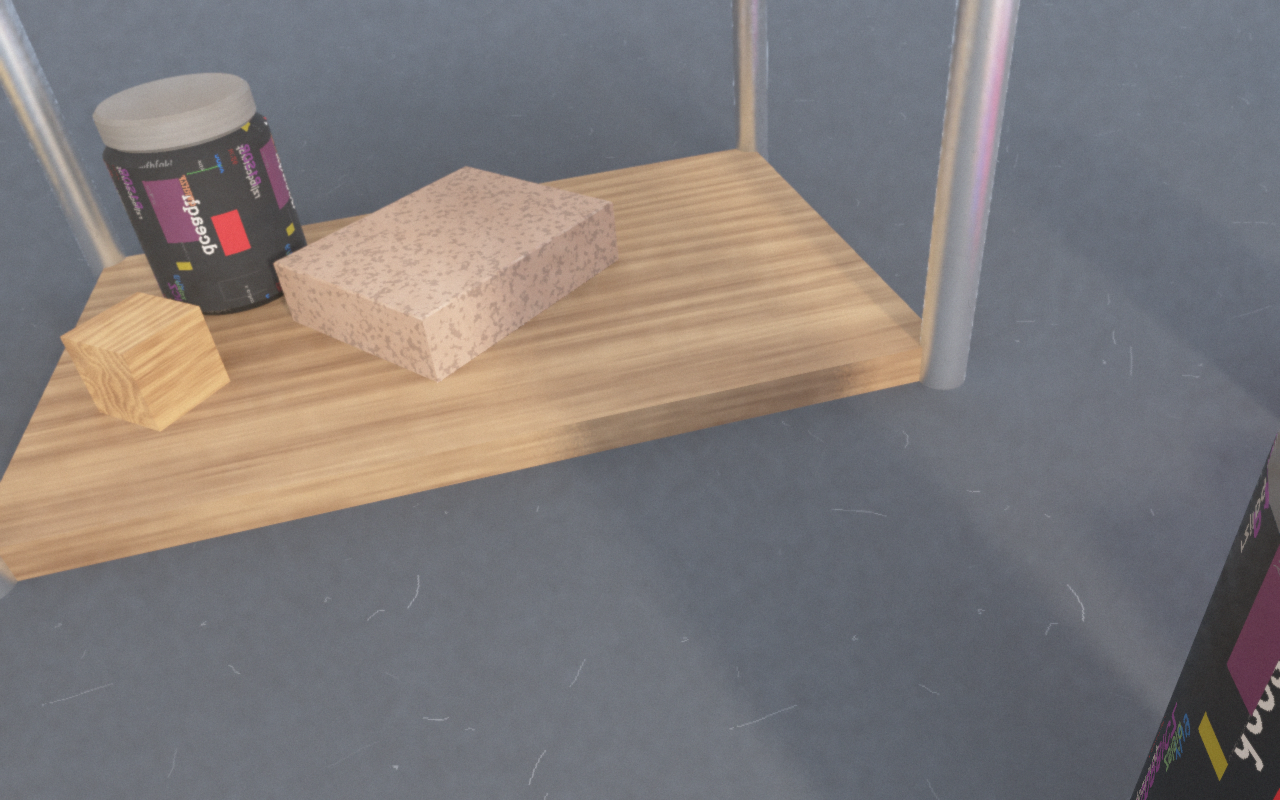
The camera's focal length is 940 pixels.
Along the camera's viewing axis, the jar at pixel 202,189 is 42.9cm out.
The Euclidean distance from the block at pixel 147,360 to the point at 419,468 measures 12.2cm.
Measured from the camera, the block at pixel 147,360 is 38.1cm away.
